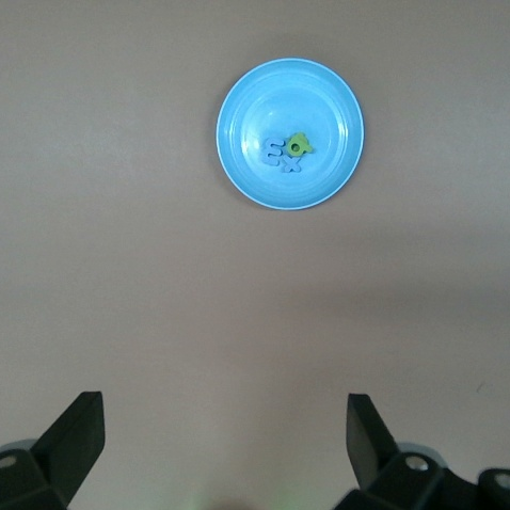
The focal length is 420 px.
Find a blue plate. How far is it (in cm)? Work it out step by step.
Pixel: (291, 122)
Edges: (237, 186), (343, 80)
Apparent span = √((343 - 237)² + (186 - 80)²) = 150 px
True span ≈ 19.9 cm
Depth = focal length × true span / apparent span = 420 × 19.9 / 150 = 55.7 cm
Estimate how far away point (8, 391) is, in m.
0.67
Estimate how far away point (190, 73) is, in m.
0.57
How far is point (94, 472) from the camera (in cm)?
69.0
